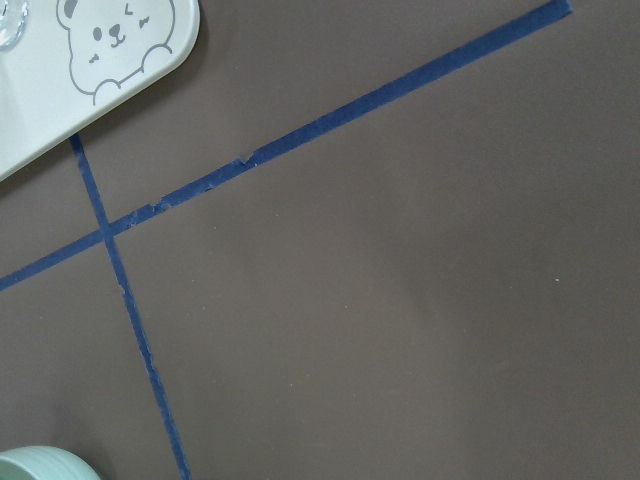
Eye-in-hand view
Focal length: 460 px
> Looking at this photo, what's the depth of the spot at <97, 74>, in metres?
~0.331 metres
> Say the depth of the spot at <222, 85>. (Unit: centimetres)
~29.5 centimetres
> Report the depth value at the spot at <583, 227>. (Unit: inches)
~8.9 inches
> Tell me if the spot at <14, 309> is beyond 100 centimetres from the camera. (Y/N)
N
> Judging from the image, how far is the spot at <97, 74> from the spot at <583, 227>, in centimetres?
~32.7 centimetres
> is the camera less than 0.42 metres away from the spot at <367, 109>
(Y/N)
Y
